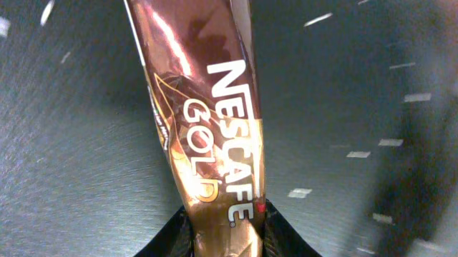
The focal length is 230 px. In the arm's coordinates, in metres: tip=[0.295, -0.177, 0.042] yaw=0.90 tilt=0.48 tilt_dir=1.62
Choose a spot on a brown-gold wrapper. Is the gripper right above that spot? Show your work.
Brown-gold wrapper: at (193, 33)
Spot straight below the gripper: (227, 211)
Error right in the image ~ -0.017 m
Error up in the image ~ 0.065 m
Image right, in the arm's axes = (cos(yaw), sin(yaw)) = (cos(0.90), sin(0.90)) = (0.622, 0.783)
Image up, in the arm's axes = (-sin(yaw), cos(yaw)) = (-0.783, 0.622)
Move = error right * image right + error up * image up = -0.017 * (0.622, 0.783) + 0.065 * (-0.783, 0.622) = (-0.061, 0.027) m
Target = tip + move = (0.295, -0.177) + (-0.061, 0.027) = (0.234, -0.150) m
Length of the move = sqrt((-0.061)**2 + 0.027**2) = 0.067 m
Lined up (within 0.02 m)? 0.067 >= 0.02, so no
